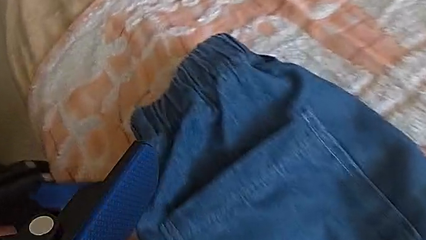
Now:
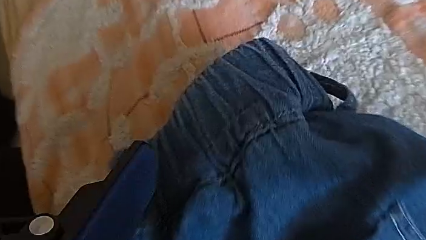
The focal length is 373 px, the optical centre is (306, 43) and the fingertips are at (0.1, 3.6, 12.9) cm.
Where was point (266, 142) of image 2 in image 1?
[229, 74]
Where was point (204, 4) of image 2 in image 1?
[185, 32]
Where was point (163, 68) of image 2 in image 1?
[159, 73]
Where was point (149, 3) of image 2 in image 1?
[147, 35]
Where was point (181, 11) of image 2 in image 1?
[170, 37]
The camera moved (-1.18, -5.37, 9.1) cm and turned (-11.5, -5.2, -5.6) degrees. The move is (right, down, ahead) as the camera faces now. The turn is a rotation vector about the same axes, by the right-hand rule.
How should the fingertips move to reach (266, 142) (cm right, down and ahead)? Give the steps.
Match in image 1: (229, 74)
Lens distortion: small
With the camera's turn undone = (229, 74) rotated by (11.5, 5.2, 5.6) degrees = (265, -7)
Shift in y = -7 - 142 = -149 px
Pixels from centre = -7 - 43 = -50 px
Depth = (focal length × move down - pixels from centre × move ahead) / shift = (373 × (-5.37) - (-50) × 9.1) / (-149) = (-2003.01 - (-455)) / (-149) = -1548.01 / (-149) = 10.4 cm
Right of the camera = (x - centre x) × depth / focal length = (266 - 306) × 10.4 / 373 = -1.1 cm
Down from the camera = (y - centre y) × depth / focal length = (142 - 43) × 10.4 / 373 = 2.8 cm
Offset = (right, down, depth) - fingertips = (-1.1, 2.8, 10.4) - (0.1, 3.6, 12.9) = (-1.2, -0.8, -2.5) cm
If I closed now, would that point be between the fingertips? maybe
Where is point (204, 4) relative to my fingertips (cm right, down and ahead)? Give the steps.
Match in image 1: (185, 32)
Lens distortion: small
With the camera's turn undone = (185, 32) rotated by (11.5, 5.2, 5.6) degrees = (224, -53)
Shift in y = -53 - 4 = -57 px
Pixels from centre = -53 - 43 = -96 px
Depth = (focal length × move down - pixels from centre × move ahead) / shift = (373 × (-5.37) - (-96) × 9.1) / (-57) = (-2003.01 - (-873.6)) / (-57) = -1129.41 / (-57) = 19.8 cm
Right of the camera ≈ -5.6 cm
Down from the camera ≈ -2.1 cm
Offset = (right, down, depth) - fingertips = (-5.6, -2.1, 19.8) - (0.1, 3.6, 12.9) = (-5.7, -5.7, 6.9) cm
If I closed now, would that point be between the fingertips? no
